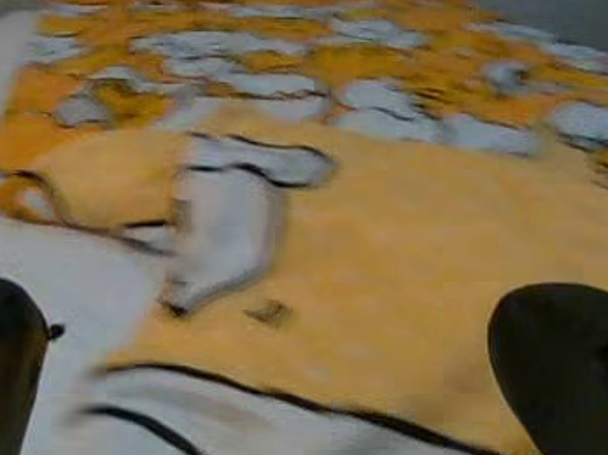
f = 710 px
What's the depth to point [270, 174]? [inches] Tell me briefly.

From the lens, point [270, 174] is about 17.3 in away.

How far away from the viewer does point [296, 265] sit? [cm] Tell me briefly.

The distance from the camera to point [296, 265] is 39.7 cm.

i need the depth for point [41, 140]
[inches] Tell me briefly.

The estimated depth of point [41, 140] from the camera is 23.9 in.

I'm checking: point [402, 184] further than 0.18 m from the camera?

yes

